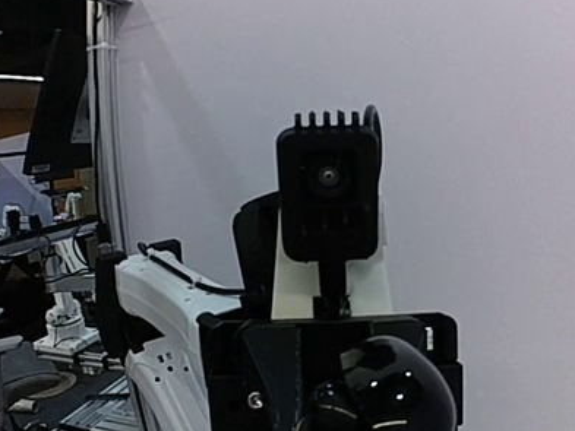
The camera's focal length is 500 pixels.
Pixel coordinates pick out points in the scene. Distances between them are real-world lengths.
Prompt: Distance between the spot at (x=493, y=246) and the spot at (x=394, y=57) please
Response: ~9.6 inches

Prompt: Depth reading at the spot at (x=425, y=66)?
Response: ~21.0 inches

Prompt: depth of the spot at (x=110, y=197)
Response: ~26.7 inches

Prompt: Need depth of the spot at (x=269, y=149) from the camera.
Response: ~24.0 inches

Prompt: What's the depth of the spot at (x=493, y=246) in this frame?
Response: ~21.0 inches

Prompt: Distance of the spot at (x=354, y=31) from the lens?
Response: ~21.8 inches

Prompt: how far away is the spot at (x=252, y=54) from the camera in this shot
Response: ~23.7 inches

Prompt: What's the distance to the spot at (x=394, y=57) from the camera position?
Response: ~21.4 inches

